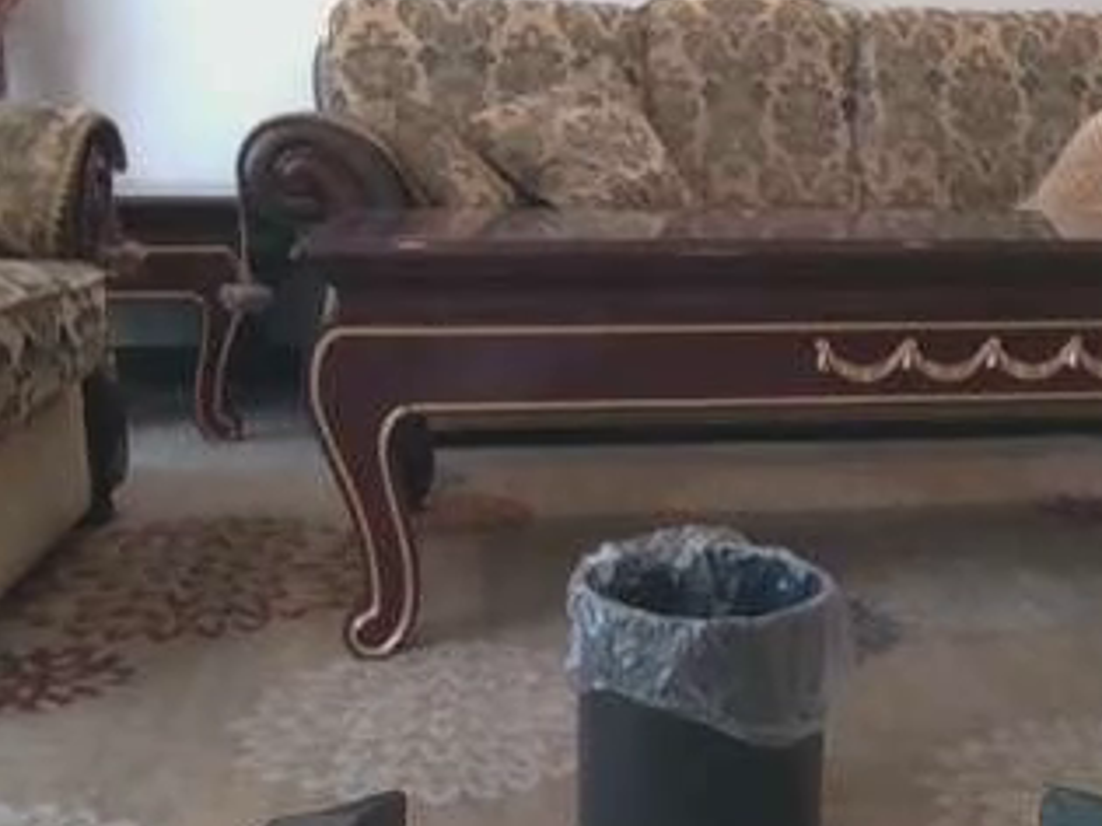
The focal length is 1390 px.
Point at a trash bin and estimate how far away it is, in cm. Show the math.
Location: (708, 656)
Endpoints: (578, 724), (823, 724)
Apparent size = 823 - 578 = 245 px
Actual size: about 20.1 cm
Distance = focal length * actual size / apparent size = 1390 * 20.1 / 245 = 114.0 cm
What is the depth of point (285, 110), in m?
3.434
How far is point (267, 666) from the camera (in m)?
1.670
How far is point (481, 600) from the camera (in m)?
1.925
